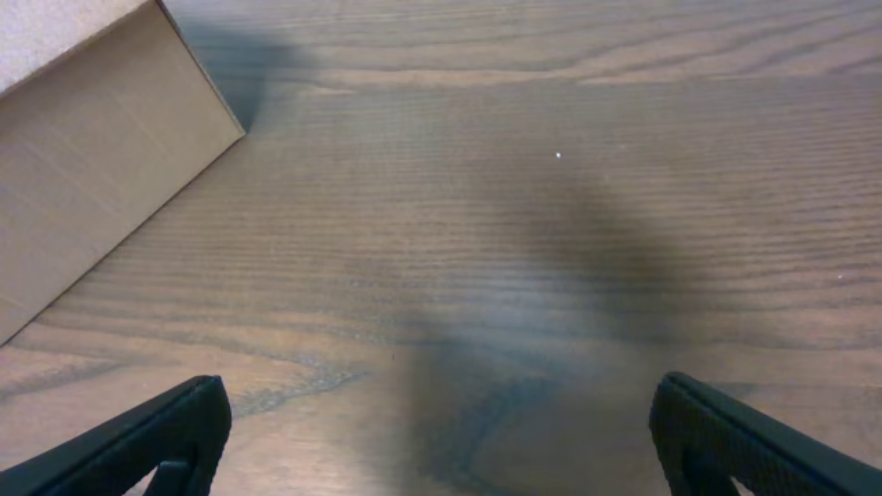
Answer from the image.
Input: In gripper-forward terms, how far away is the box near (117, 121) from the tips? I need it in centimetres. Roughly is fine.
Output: 15 centimetres.
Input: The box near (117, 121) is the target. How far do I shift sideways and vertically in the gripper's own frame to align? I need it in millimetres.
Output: Left by 155 millimetres, up by 37 millimetres.
